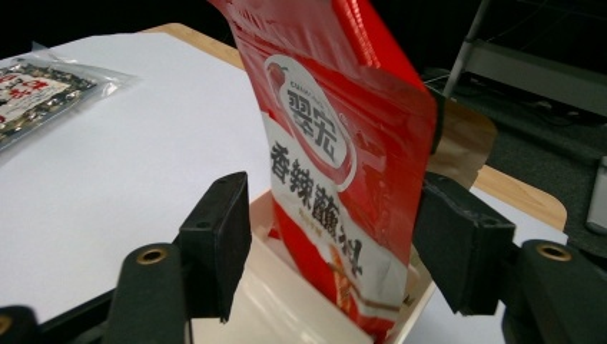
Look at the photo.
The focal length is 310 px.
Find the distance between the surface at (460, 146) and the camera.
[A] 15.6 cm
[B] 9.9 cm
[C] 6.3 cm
[A] 15.6 cm
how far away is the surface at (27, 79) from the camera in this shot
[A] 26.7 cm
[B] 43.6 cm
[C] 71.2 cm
[B] 43.6 cm
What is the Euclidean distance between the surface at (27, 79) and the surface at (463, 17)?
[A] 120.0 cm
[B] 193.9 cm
[B] 193.9 cm
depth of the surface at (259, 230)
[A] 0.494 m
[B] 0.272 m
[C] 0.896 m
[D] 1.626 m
[B] 0.272 m
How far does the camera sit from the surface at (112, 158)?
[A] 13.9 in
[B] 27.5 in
[A] 13.9 in
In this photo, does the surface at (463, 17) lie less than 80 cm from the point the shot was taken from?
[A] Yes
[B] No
[B] No
